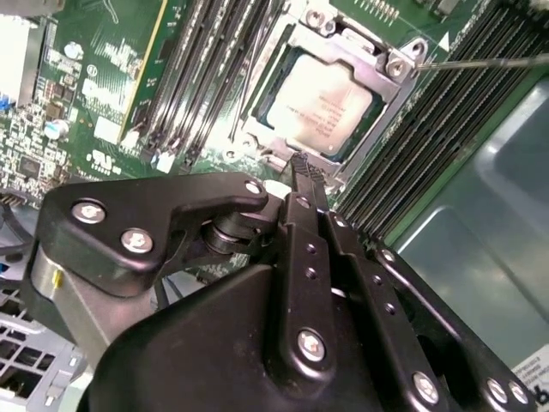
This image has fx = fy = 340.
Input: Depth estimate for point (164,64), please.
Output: 16.3 cm
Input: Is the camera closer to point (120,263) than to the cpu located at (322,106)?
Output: Yep
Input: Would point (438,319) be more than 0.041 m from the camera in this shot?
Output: Yep
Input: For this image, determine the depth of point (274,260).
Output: 9.5 cm
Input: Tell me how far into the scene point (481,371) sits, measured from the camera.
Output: 8.1 cm
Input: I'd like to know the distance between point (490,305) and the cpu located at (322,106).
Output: 11.8 cm
